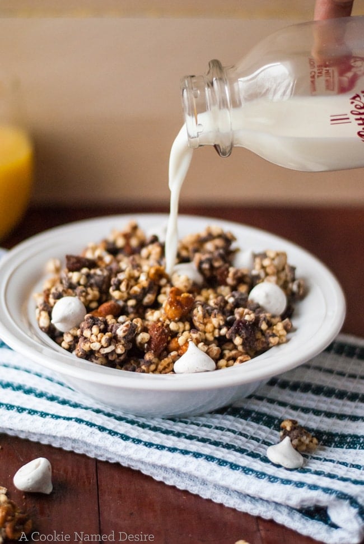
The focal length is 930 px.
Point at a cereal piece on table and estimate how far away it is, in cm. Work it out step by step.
Position in the image: (298, 436)
Opposite edges: (281, 423), (315, 449)
Apparent span = √((315 - 281)² + (449 - 423)²) = 43 px
Real span ≈ 2.0 cm
Depth = focal length · real span / apparent span = 930 · 2.0 / 43 = 43.3 cm
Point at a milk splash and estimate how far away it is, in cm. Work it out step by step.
Position in the image: (175, 189)
Opposite edges: (169, 275), (184, 125)
Apparent span = √((184 - 169)² + (275 - 125)²) = 151 px
Real span ≈ 8.1 cm
Depth = focal length · real span / apparent span = 930 · 8.1 / 151 = 49.9 cm
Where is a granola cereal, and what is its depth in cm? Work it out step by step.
Position in the image: (166, 304)
Opposite edges: (38, 302), (302, 295)
Apparent span = √((302 - 38)² + (302 - 295)²) = 264 px
Real span ≈ 13.7 cm
Depth = focal length · real span / apparent span = 930 · 13.7 / 264 = 48.3 cm
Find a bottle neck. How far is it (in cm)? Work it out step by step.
Position in the image: (209, 109)
Opposite edges: (210, 61), (221, 156)
Apparent span = √((221 - 210)² + (156 - 61)²) = 96 px
Real span ≈ 4.7 cm
Depth = focal length · real span / apparent span = 930 · 4.7 / 96 = 45.5 cm
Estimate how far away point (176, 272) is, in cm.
50.7
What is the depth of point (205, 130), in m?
0.462
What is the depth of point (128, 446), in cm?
43.7
